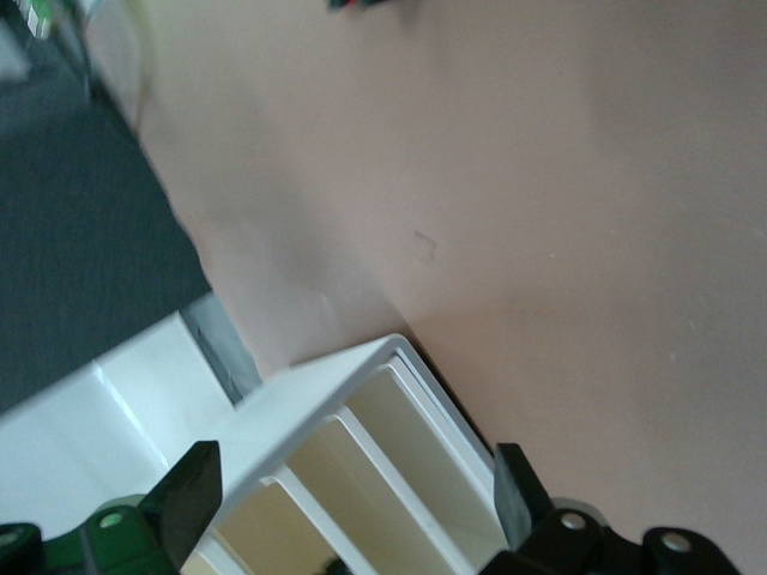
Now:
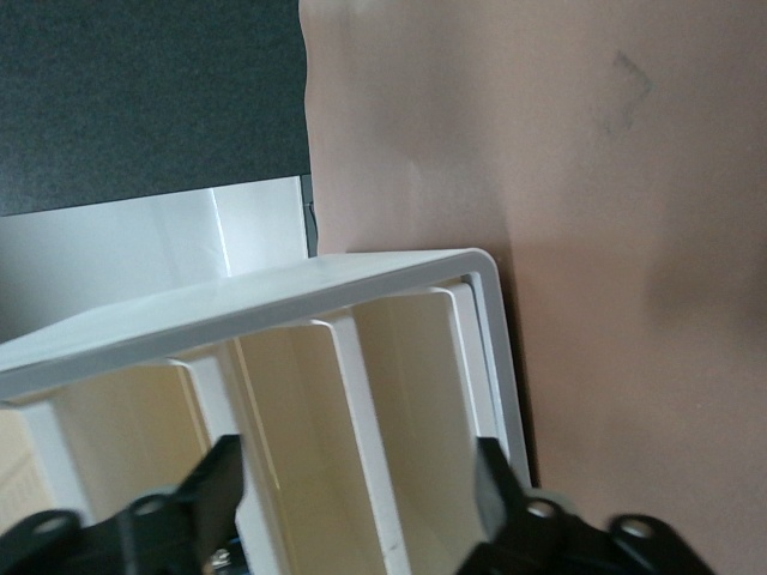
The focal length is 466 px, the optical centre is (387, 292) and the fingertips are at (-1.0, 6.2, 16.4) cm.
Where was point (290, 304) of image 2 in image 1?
[315, 412]
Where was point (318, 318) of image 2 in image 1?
[330, 414]
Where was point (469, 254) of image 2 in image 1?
[392, 339]
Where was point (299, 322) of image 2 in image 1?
[320, 424]
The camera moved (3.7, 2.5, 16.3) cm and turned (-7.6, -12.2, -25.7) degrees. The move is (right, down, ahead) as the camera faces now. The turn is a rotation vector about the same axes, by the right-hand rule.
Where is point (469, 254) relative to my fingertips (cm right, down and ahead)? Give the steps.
In image 1: (392, 339)
Lens distortion: small
Without the rotation = (392, 339) rotated by (7.6, 12.2, 25.7) degrees = (482, 299)
Parallax in y = 299 - 254 = 45 px
Pixels from centre = 299 - 292 = 7 px
Depth = (focal length · move down - pixels from centre · move ahead) / parallax = (466 · 2.5 - 7 · 16.3) / 45 = (1165 - 114.1) / 45 = 1050.9 / 45 = 23.4 cm
Right of the camera = (x - centre x) · depth / focal length = (469 - 387) · 23.4 / 466 = 4.1 cm
Down from the camera = (y - centre y) · depth / focal length = (254 - 292) · 23.4 / 466 = -1.9 cm
Offset = (right, down, depth) - fingertips = (4.1, -1.9, 23.4) - (-1.0, 6.2, 16.4) = (5.1, -8.1, 7.0) cm
Between the fingers? no
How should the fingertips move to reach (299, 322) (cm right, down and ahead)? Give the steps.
In image 1: (320, 424)
Lens distortion: small
Without the rotation = (320, 424) rotated by (7.6, 12.2, 25.7) degrees = (382, 341)
Parallax in x = 382 - 299 = 83 px
Pixels from centre = 382 - 387 = -5 px
Depth = (focal length · move right - pixels from centre · move ahead) / parallax = (466 · 3.7 - (-5) · 16.3) / 83 = (1724.2 - (-81.5)) / 83 = 1805.7 / 83 = 21.8 cm
Right of the camera = (x - centre x) · depth / focal length = (299 - 387) · 21.8 / 466 = -4.1 cm
Down from the camera = (y - centre y) · depth / focal length = (322 - 292) · 21.8 / 466 = 1.4 cm
Offset = (right, down, depth) - fingertips = (-4.1, 1.4, 21.8) - (-1.0, 6.2, 16.4) = (-3.1, -4.8, 5.4) cm
Between the fingers? no
